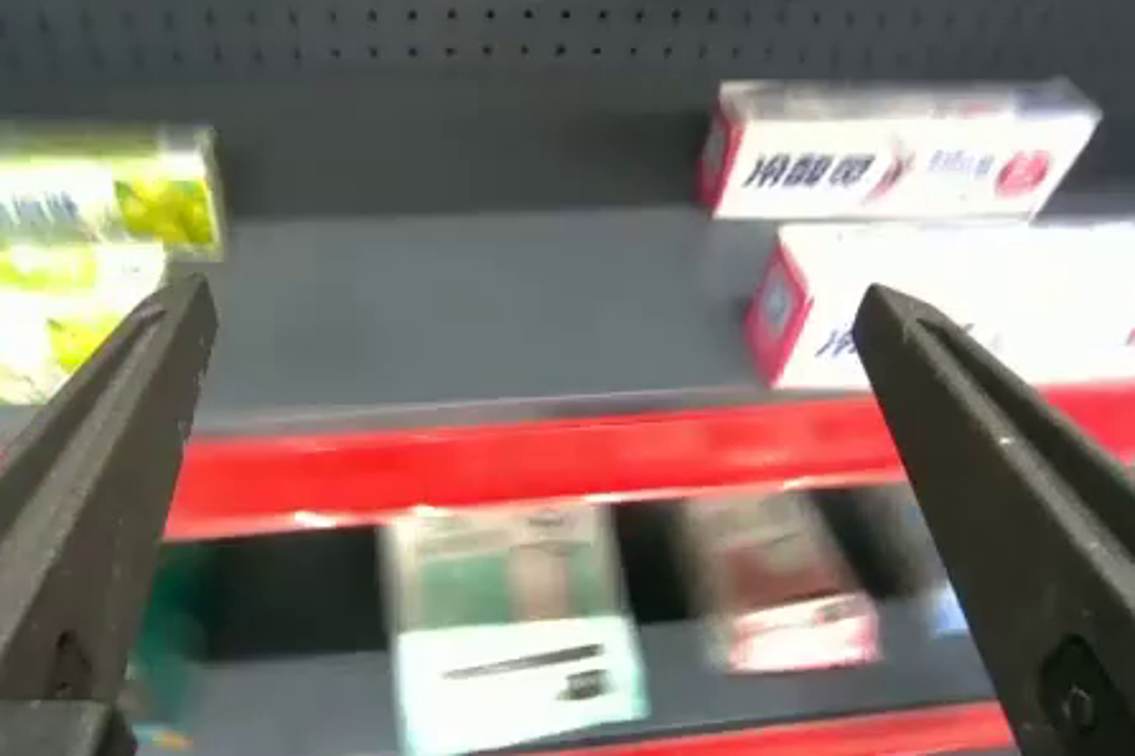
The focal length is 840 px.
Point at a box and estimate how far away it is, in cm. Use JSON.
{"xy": [820, 151], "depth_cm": 42.0}
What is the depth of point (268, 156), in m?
0.453
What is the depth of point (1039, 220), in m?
0.463
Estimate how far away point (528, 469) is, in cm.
34.6
